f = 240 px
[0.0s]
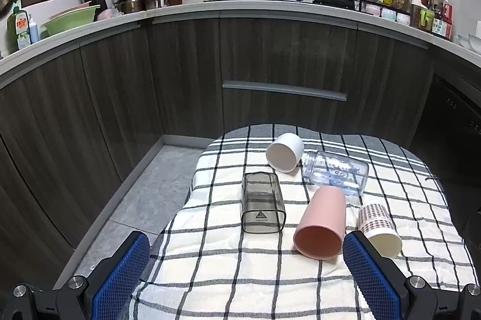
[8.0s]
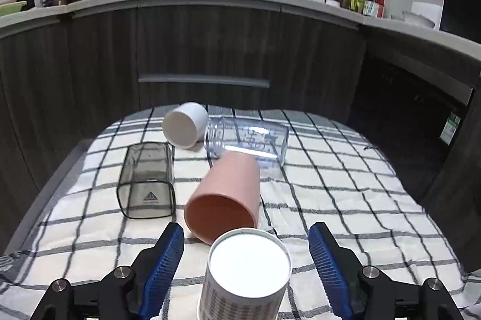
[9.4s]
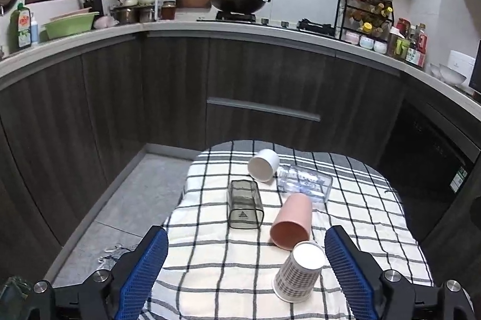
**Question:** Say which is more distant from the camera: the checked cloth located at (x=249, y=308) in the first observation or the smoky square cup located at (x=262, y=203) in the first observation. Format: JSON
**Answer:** {"estimate": "smoky square cup"}

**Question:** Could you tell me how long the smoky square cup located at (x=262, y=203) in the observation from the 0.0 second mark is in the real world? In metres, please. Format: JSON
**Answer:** {"estimate_m": 0.106}

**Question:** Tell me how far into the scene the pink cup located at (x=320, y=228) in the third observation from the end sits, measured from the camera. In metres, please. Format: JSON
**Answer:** {"estimate_m": 0.322}

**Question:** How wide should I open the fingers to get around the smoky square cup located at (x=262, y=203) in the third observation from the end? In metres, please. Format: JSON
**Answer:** {"estimate_m": 0.074}

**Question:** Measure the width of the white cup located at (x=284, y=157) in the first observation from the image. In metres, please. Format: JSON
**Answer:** {"estimate_m": 0.084}

